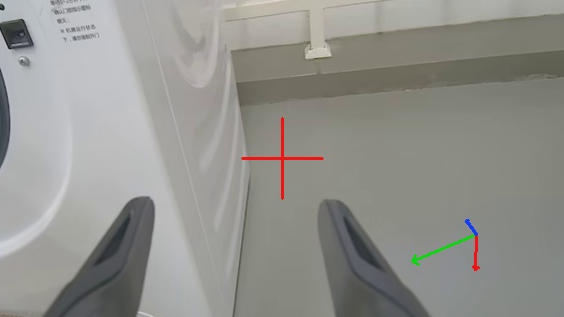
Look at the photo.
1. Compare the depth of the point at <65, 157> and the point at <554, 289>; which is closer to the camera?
the point at <65, 157>
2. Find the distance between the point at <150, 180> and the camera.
36.7 cm
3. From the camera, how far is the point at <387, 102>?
105.0 cm
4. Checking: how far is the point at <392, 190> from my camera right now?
79.2 cm
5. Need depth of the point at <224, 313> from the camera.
54.4 cm
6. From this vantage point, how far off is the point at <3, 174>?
39.2 cm
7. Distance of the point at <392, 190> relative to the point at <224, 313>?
39.6 cm
